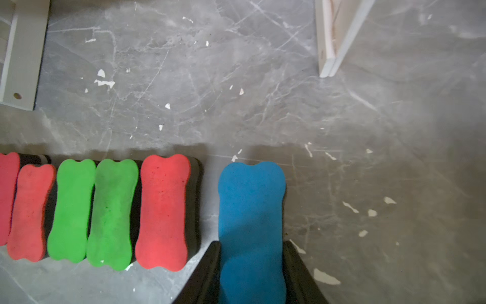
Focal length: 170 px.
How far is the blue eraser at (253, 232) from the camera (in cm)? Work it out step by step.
True size ~ 3.4 cm
Edges: (218, 233), (282, 232)
Size in the image = sqrt((282 - 218)**2 + (233 - 232)**2) = 64 px
Depth = focal length * true size / size in the image = 170 * 3.4 / 64 = 9.0 cm
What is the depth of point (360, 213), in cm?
11.2
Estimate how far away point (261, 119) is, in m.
0.131
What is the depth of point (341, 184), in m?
0.116
